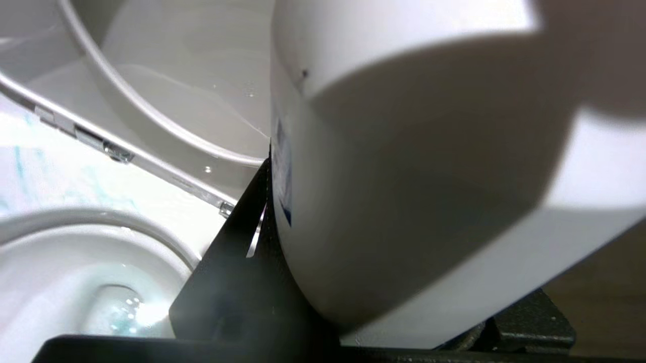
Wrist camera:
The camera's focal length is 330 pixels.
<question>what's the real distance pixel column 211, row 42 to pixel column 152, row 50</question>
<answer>around 5.7 cm</answer>
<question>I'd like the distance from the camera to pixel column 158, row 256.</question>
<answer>around 42.3 cm</answer>
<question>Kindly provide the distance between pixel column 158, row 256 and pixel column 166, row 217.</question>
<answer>around 8.0 cm</answer>
